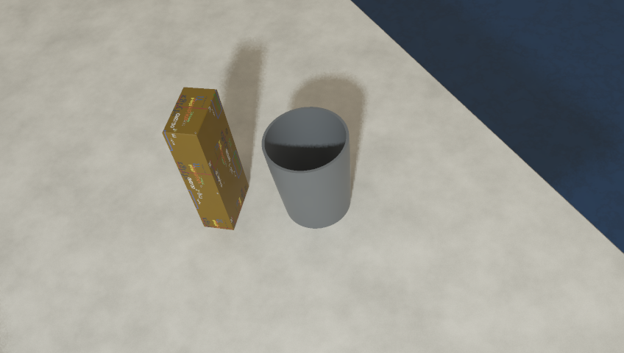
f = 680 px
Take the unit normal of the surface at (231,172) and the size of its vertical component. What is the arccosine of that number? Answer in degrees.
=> about 90 deg
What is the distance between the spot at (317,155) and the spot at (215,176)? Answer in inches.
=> about 5.1 inches
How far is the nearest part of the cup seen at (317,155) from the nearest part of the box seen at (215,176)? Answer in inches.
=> about 1.6 inches
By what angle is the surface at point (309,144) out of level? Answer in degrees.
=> about 86 deg
